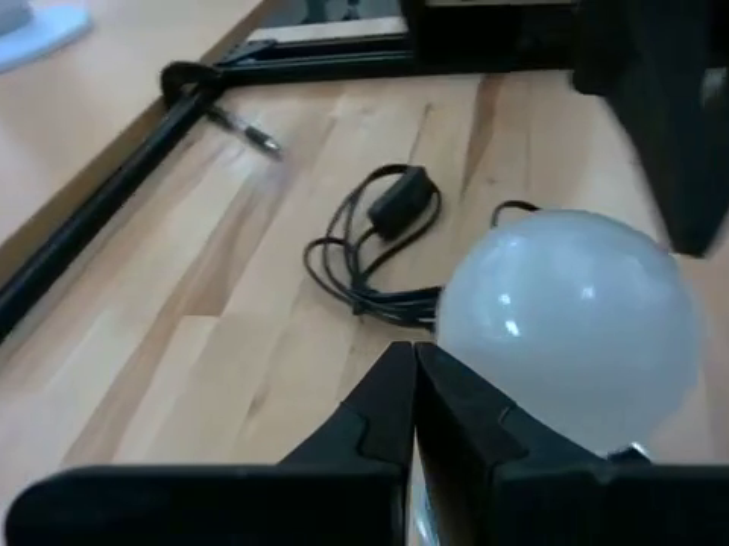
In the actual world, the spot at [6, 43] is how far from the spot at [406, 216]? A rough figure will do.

81 cm.

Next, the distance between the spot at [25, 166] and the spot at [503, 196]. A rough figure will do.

47 cm.

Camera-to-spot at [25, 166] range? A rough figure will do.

50 cm.

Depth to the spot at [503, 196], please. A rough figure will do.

35 cm.

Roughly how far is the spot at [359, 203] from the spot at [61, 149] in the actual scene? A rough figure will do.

35 cm.

